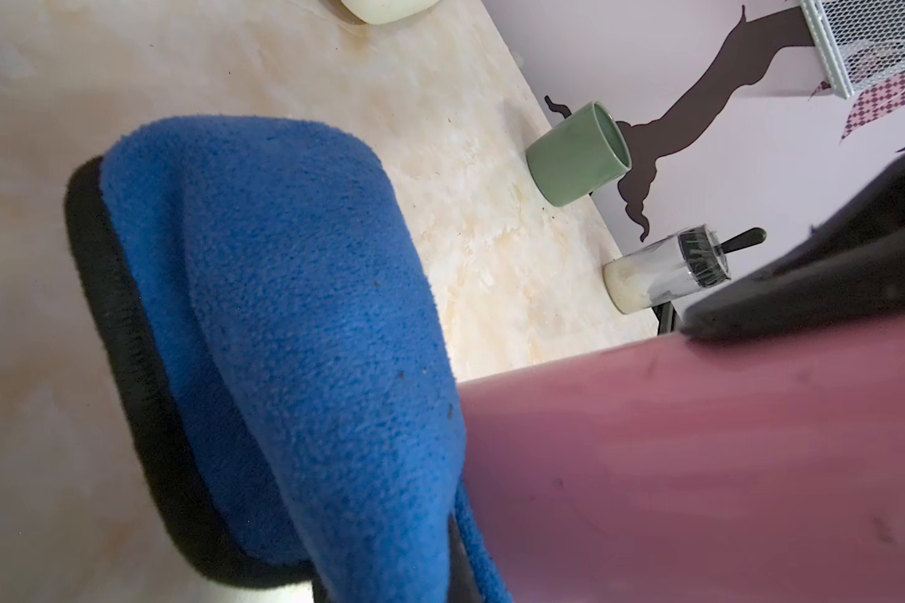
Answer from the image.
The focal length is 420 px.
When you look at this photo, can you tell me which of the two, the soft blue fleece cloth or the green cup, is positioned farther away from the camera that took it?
The green cup.

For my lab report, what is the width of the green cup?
7.5 centimetres.

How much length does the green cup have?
10.5 centimetres.

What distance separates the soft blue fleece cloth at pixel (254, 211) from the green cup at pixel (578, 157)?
43.0 centimetres.

